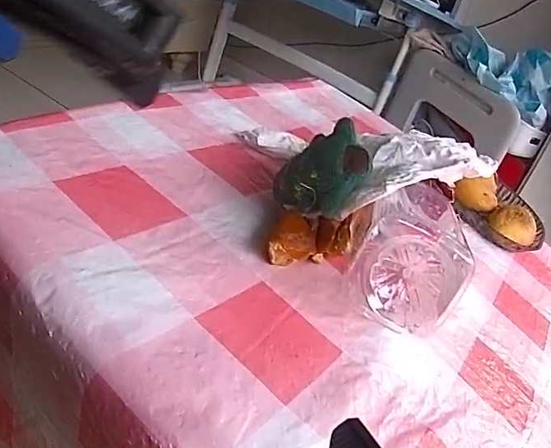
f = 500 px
Prompt: I'd like the distance from the camera to pixel (222, 181). (Unit: centimetres) Roughly is fine.
Response: Maybe 33 cm.

Prompt: Find which of pixel (535, 219) and pixel (477, 371) lies farther from the camera.
Response: Pixel (535, 219), I'd say.

Prompt: Is pixel (121, 41) or is pixel (141, 181) the farther one from the camera?
Response: Pixel (141, 181) is further.

Prompt: So is pixel (129, 251) further from the camera than 13 cm, would you say? Reply YES or NO.
Response: YES

Prompt: Tell me if pixel (133, 278) is beyond 30 cm from the camera. Reply YES or NO.
Response: NO

Prompt: Estimate the real-world distance between pixel (535, 219) and pixel (129, 251). (Unit: centimetres) Roughly is fine.
Response: About 44 cm apart.

